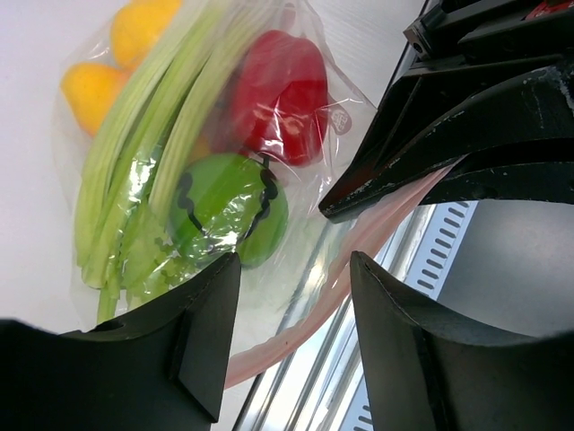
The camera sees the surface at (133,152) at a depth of 19.4 centimetres.
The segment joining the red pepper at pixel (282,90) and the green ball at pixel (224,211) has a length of 7.8 centimetres.
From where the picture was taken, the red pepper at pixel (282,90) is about 20.4 centimetres away.
